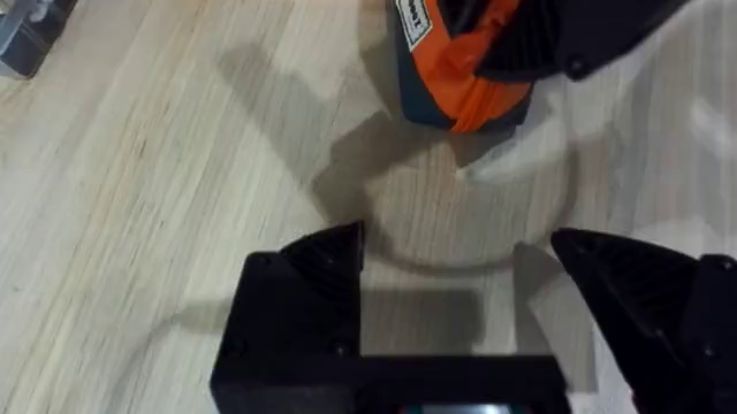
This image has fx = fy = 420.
[INFO] the spot at column 81, row 390 depth (from camera): 216 mm
[INFO] the spot at column 80, row 329-the spot at column 601, row 261 closer to camera: The spot at column 601, row 261
[INFO] camera-nearest of the spot at column 270, row 362 and the spot at column 302, row 92: The spot at column 270, row 362
